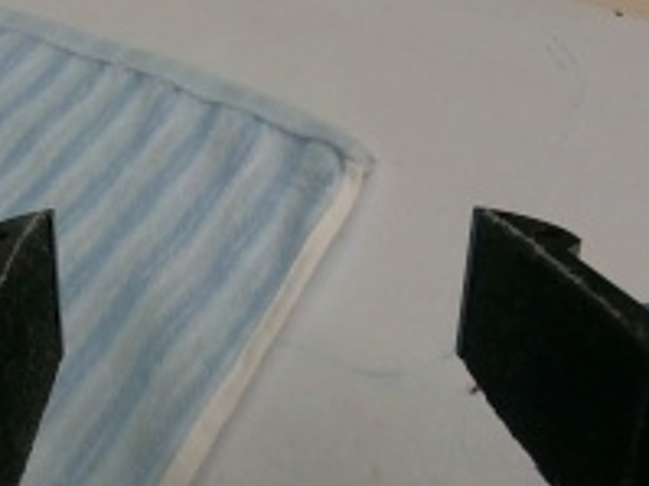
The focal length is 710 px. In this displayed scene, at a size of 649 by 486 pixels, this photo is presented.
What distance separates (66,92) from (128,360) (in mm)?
122

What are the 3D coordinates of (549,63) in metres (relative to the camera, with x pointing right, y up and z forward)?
(0.083, 0.068, 0.290)

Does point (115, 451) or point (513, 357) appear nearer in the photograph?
point (513, 357)

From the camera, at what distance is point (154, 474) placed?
0.591 ft

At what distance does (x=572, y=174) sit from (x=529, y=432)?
0.583 ft

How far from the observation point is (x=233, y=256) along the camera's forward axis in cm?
22.4

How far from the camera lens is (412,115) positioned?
26.8cm

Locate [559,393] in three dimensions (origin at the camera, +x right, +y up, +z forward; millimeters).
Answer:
(26, -17, 88)

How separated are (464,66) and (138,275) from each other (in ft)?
0.500

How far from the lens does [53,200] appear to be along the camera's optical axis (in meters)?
0.230

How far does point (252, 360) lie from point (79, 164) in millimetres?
98

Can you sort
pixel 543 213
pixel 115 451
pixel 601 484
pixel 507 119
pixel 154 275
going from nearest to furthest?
pixel 601 484
pixel 115 451
pixel 154 275
pixel 543 213
pixel 507 119

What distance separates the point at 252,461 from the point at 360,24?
18.9cm

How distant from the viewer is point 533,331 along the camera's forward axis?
0.093 m

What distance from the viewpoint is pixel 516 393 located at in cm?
9.6

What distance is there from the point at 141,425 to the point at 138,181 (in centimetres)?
8.9

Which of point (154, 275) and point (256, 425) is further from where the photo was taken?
point (154, 275)

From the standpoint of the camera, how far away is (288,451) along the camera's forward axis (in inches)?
7.41

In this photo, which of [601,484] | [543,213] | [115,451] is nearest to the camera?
[601,484]

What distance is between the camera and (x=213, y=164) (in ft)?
0.806

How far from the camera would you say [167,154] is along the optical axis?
9.71 inches

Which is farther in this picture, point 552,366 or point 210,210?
point 210,210

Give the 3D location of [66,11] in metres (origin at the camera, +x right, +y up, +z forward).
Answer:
(-0.114, 0.103, 0.297)
